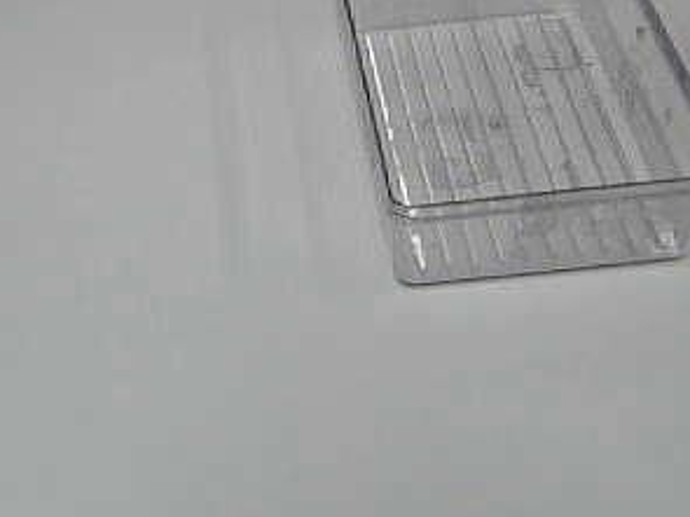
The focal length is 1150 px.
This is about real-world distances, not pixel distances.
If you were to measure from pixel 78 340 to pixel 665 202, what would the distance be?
0.779ft

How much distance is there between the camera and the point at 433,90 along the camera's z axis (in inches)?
22.28

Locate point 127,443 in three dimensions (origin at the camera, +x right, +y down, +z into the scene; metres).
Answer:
(-0.081, 0.069, 0.422)

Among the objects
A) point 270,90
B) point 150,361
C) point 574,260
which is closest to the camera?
point 150,361

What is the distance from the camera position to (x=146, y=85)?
0.567 m

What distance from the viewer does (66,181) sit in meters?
0.520

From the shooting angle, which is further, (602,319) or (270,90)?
(270,90)

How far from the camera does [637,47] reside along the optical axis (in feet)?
1.743

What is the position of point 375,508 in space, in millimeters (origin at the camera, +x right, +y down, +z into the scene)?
(11, 88, 405)

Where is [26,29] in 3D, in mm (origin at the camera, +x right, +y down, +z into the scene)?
(-166, -119, 598)

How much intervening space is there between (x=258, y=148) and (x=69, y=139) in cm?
9.0

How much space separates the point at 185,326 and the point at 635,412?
0.576 ft

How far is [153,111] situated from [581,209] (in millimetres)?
212

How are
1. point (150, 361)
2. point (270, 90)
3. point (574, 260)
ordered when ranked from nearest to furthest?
1. point (150, 361)
2. point (574, 260)
3. point (270, 90)

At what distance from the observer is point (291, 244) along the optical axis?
49.4 cm

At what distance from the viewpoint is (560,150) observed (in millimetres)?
536

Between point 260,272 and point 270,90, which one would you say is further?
point 270,90

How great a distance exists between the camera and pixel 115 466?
0.415 m

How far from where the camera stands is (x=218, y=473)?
1.357 feet

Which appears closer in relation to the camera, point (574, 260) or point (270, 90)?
point (574, 260)

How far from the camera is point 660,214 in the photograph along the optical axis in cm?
46.9

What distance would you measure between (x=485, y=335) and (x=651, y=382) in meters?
0.064

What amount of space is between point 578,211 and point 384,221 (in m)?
0.084
